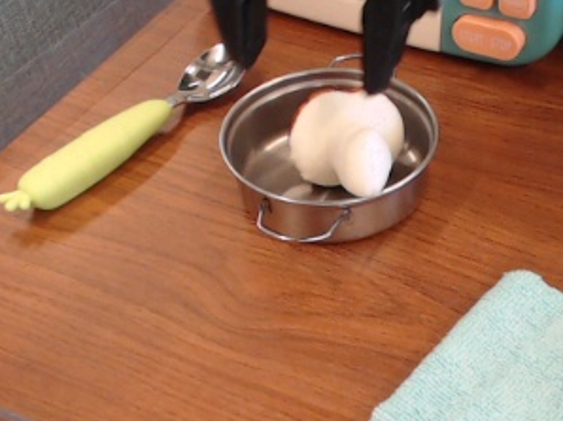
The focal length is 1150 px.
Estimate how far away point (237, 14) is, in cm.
45.2
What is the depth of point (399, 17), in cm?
43.4
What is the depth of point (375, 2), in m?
0.432
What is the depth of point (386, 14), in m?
0.434
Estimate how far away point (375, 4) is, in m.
0.432
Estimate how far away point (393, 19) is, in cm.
43.5
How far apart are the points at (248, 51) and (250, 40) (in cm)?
0.5
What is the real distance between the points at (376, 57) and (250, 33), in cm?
5.7
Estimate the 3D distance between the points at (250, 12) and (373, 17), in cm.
5.7
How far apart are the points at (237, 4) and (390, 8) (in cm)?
6.3
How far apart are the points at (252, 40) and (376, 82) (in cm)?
5.7
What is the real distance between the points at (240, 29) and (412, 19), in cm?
6.9
